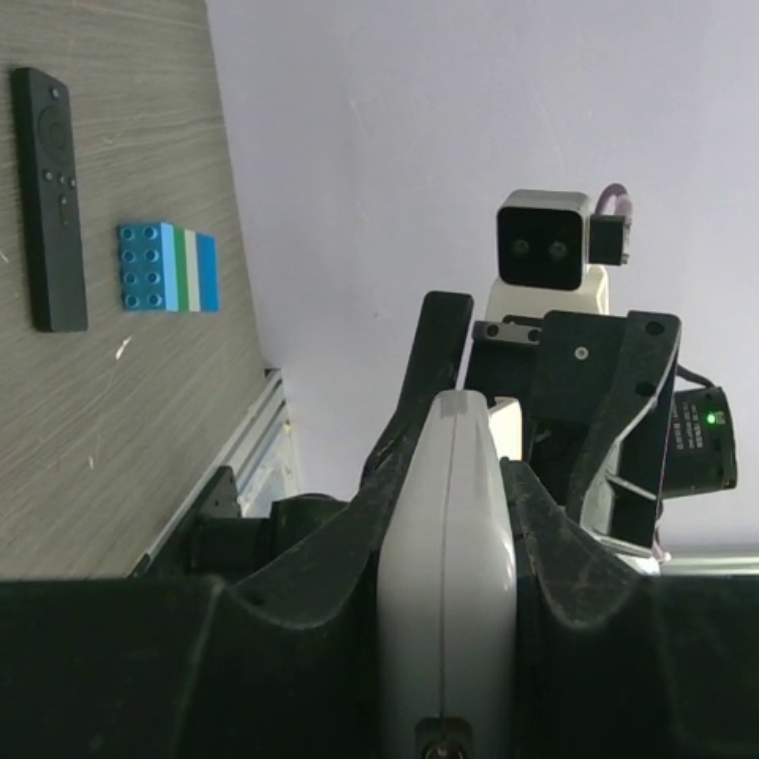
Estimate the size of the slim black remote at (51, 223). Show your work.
Actual size ≈ 15.0 cm
Opposite edges: (38, 70), (61, 331)
Apparent size = √((61 - 38)² + (331 - 70)²) = 262 px
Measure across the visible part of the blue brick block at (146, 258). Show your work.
Actual size ≈ 6.1 cm
Opposite edges: (146, 225), (146, 310)
Apparent size = 310 - 225 = 85 px
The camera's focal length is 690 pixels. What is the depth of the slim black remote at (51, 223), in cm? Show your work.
Distance = focal length · actual size / apparent size = 690 · 15.0 / 262 = 39.5 cm
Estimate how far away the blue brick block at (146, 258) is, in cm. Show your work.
Distance = focal length · actual size / apparent size = 690 · 6.1 / 85 = 49.5 cm
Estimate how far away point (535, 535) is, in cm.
9.4
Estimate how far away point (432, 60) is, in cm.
70.4
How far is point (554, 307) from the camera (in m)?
0.328
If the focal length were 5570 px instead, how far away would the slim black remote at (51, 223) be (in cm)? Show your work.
Distance = focal length · actual size / apparent size = 5570 · 15.0 / 262 = 318.9 cm
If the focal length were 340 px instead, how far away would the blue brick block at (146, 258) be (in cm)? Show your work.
Distance = focal length · actual size / apparent size = 340 · 6.1 / 85 = 24.4 cm
